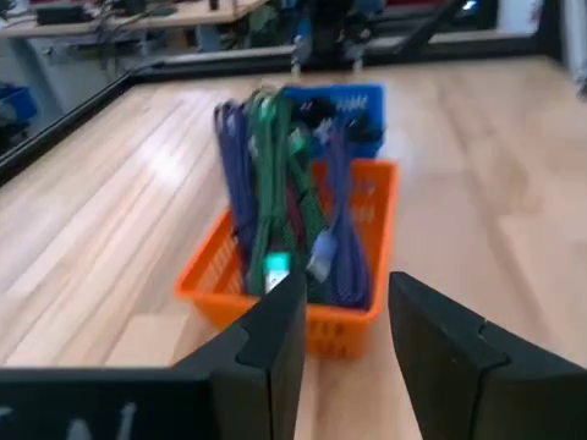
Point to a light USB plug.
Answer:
(275, 271)

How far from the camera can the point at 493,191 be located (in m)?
0.359

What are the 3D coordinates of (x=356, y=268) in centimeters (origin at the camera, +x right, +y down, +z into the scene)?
(3.6, 2.7, 22.3)

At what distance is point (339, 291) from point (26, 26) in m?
2.407

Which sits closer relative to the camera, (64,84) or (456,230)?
(456,230)

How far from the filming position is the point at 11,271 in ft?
1.125

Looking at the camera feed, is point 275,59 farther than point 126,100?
Yes

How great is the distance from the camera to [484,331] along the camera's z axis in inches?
2.66

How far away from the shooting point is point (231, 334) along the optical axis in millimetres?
71

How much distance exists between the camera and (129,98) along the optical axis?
0.691 m

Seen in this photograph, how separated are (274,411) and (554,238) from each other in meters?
0.313

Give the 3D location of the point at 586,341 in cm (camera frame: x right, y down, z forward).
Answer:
(17.6, 7.3, 22.6)

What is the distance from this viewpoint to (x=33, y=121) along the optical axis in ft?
10.123

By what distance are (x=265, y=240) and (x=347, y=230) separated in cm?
5.1

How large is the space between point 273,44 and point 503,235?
1.803 metres

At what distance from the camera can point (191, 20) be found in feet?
5.659

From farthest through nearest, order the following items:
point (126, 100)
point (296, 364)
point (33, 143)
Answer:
1. point (126, 100)
2. point (33, 143)
3. point (296, 364)

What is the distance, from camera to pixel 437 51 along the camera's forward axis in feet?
2.187
